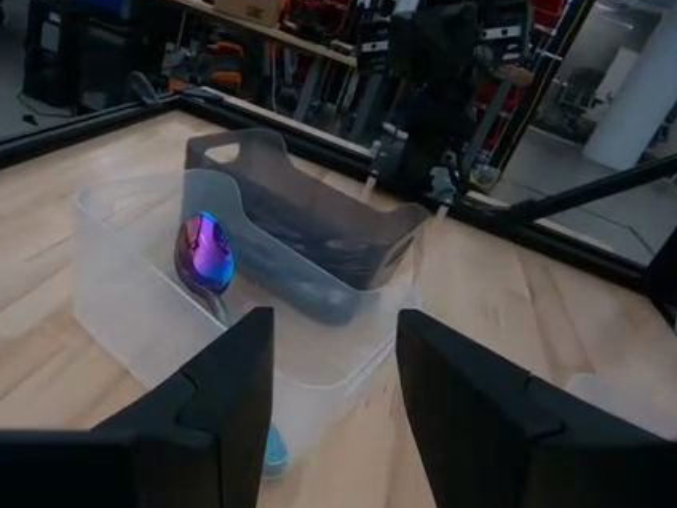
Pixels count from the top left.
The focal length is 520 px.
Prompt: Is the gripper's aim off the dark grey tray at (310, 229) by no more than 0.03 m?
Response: No.

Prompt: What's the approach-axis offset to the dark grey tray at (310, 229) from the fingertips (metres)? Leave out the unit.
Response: 0.266

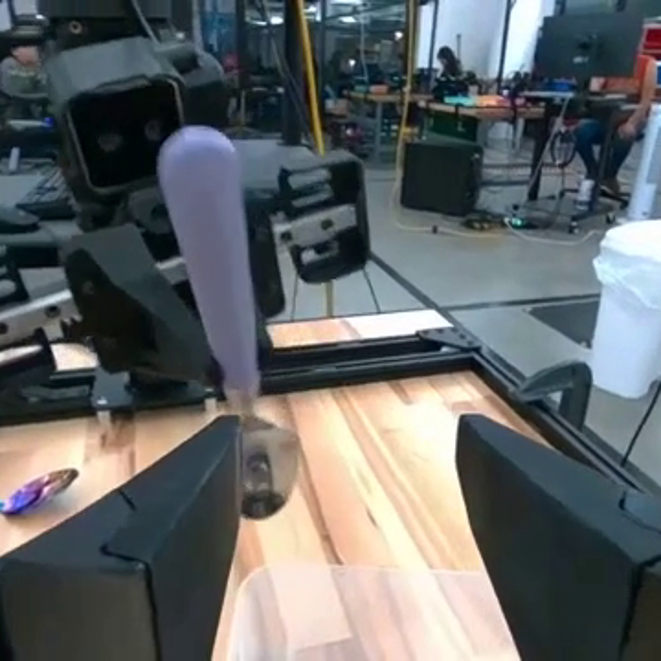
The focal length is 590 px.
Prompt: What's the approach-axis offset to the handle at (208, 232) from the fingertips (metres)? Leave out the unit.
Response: 0.048

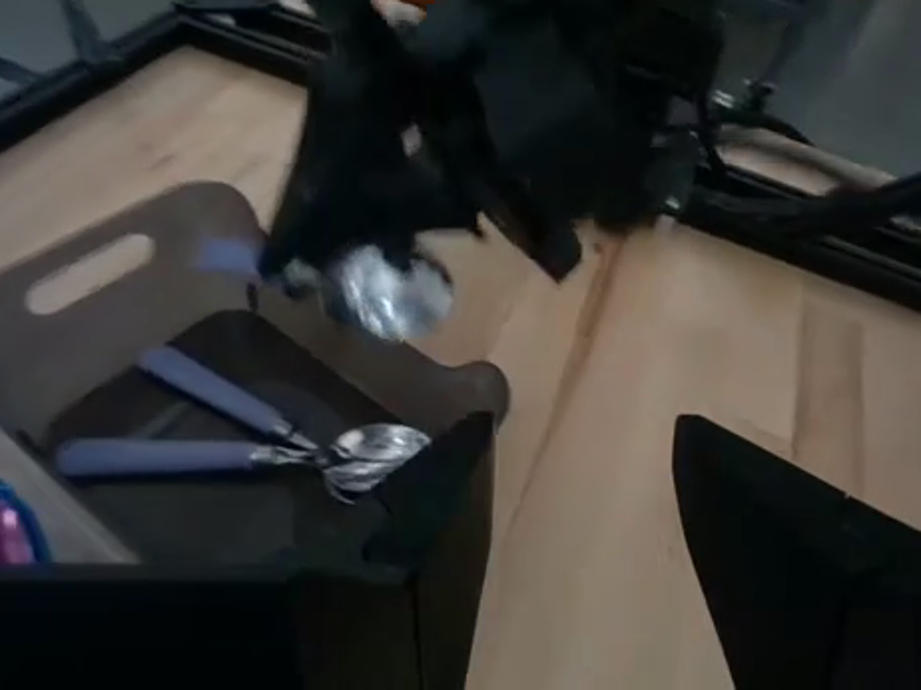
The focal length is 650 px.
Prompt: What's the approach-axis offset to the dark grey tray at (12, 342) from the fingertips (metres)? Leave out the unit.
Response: 0.143

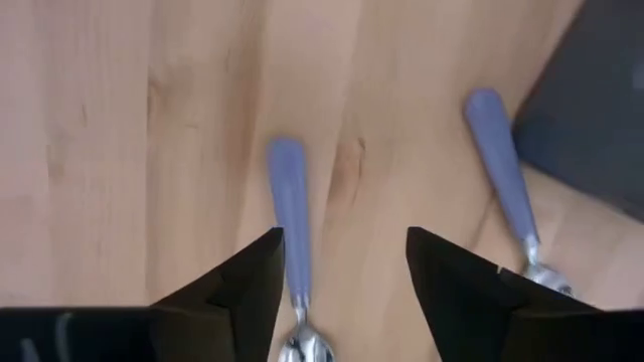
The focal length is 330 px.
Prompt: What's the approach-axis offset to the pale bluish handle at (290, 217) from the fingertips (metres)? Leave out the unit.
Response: 0.057

